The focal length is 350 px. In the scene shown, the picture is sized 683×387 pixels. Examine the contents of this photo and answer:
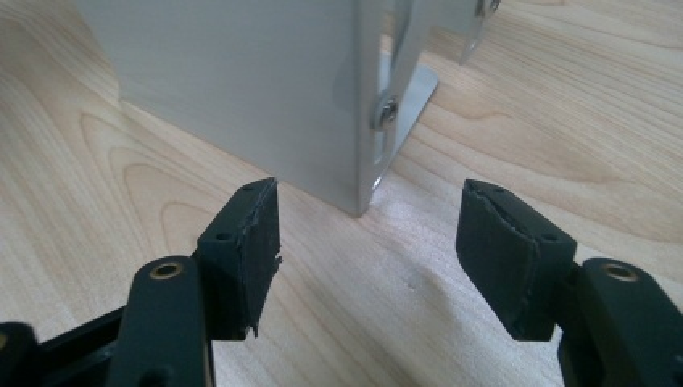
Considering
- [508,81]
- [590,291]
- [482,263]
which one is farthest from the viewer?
[508,81]

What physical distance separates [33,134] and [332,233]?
0.154m

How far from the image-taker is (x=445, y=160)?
14.6 cm

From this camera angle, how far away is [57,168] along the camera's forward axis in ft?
0.508

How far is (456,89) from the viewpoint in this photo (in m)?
0.166

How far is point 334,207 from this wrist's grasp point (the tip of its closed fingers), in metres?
0.028

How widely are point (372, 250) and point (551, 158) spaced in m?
0.084

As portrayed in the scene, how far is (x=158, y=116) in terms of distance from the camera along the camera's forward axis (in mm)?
167

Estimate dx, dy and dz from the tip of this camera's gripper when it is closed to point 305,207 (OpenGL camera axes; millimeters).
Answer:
(-23, 1, -26)

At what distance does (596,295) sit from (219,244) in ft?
0.223

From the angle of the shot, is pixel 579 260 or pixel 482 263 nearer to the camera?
pixel 482 263

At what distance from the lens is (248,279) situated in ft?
0.237

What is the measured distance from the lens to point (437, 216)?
0.133 meters

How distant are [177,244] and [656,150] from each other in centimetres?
19.6

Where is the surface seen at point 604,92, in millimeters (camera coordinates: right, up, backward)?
(122, 46, -160)

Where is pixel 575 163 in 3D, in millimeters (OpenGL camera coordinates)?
(96, 12, -142)

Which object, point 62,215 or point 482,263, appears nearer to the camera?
point 482,263

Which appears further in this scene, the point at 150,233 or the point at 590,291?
the point at 150,233

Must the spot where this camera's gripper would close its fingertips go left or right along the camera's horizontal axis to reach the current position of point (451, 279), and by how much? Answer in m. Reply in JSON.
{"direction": "right", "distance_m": 0.030}

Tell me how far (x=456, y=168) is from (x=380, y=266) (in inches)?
2.08

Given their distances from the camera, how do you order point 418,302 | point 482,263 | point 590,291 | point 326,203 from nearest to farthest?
point 590,291 < point 482,263 < point 418,302 < point 326,203

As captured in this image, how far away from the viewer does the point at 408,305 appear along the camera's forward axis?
117 mm

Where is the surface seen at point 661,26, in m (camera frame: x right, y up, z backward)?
(0.166, 0.086, -0.181)

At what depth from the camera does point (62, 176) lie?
152mm

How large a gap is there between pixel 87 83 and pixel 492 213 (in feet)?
0.676

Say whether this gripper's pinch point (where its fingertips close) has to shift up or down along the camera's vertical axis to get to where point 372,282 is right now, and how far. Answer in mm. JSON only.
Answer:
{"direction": "down", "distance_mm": 25}

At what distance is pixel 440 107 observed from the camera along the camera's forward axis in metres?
0.161
